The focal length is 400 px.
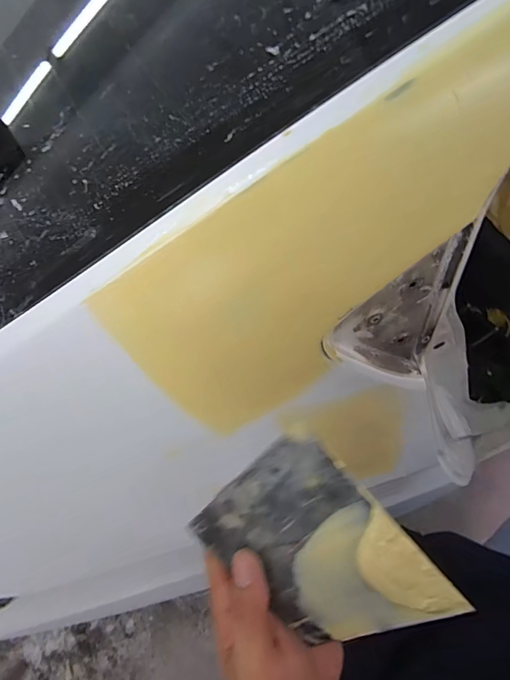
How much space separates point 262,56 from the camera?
0.981 ft

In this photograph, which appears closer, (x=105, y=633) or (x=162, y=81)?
(x=162, y=81)

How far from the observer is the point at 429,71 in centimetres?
26.5

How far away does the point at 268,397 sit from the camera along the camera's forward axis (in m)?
0.379

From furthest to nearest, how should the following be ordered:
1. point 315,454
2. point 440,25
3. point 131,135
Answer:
point 131,135 → point 440,25 → point 315,454

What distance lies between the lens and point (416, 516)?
129.2 cm

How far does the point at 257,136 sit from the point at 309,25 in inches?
3.72

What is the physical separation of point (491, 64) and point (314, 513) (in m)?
0.309

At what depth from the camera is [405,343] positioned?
1.329ft

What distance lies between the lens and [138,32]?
0.342 m

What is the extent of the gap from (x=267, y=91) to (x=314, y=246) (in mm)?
122

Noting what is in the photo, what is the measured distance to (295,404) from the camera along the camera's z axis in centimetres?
38.5

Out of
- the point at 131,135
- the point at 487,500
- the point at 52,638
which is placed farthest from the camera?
the point at 487,500

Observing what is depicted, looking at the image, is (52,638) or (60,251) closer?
(60,251)

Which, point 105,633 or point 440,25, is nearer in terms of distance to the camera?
point 440,25

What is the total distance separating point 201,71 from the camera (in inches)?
12.24

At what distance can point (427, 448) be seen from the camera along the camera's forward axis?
1.646 feet

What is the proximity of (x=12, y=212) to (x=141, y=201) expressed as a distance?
0.404ft

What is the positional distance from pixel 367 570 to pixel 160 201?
0.896 feet

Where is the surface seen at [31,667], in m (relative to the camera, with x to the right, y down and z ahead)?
(-0.668, 0.976, 1.183)

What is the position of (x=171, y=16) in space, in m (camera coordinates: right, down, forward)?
(-0.070, -0.274, 0.335)

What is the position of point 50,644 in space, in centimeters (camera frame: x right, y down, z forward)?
(-62.5, 92.7, 120.8)

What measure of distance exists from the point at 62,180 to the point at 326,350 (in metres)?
0.265
